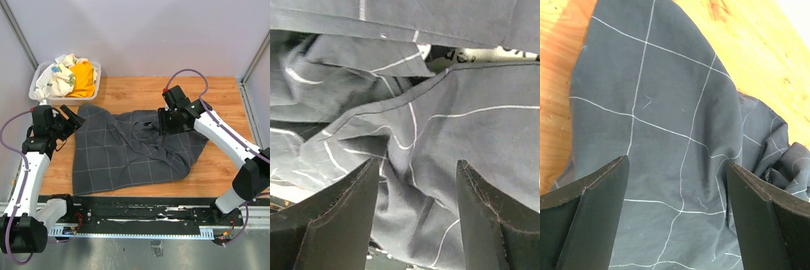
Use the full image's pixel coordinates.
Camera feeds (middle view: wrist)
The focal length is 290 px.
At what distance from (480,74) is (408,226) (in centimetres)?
11.9

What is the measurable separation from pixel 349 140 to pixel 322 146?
22 millimetres

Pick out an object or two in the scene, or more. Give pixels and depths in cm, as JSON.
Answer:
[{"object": "pale strip", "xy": [491, 57], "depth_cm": 18.1}]

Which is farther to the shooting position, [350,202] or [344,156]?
[344,156]

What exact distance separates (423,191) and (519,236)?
16.6 centimetres

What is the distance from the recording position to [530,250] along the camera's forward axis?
46 mm

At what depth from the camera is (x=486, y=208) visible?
0.083 metres

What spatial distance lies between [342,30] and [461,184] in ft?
0.280

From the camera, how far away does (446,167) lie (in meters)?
0.213

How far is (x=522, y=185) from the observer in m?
0.209

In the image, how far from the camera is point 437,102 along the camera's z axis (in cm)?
18.8

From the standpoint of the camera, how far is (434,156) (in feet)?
0.692

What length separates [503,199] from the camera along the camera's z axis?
0.091 metres

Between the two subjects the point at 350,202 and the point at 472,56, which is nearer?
the point at 350,202

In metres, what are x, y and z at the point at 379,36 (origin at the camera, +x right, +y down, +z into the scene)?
(-0.012, -0.046, 0.134)

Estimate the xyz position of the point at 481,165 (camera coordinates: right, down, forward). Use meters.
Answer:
(0.056, 0.023, 0.211)

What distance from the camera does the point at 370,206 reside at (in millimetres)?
130

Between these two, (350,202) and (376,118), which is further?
(376,118)
